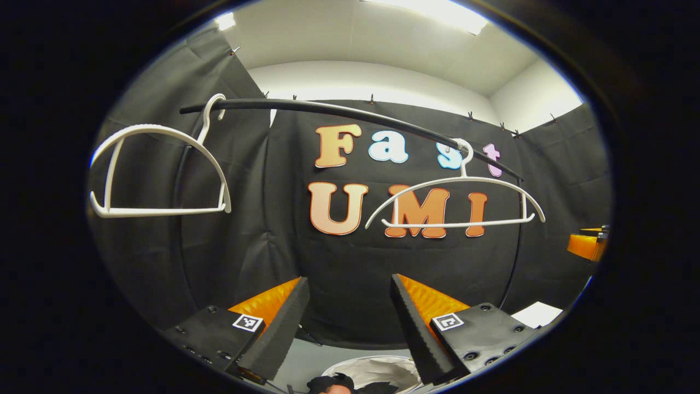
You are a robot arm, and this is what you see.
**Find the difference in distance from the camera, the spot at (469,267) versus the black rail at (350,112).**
The spot at (469,267) is 53.5 cm farther back.

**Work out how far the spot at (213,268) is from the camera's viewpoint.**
Maybe 53.2 cm.

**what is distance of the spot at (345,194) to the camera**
94.8 cm, roughly.

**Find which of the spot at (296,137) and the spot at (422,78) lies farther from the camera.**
The spot at (422,78), by depth.

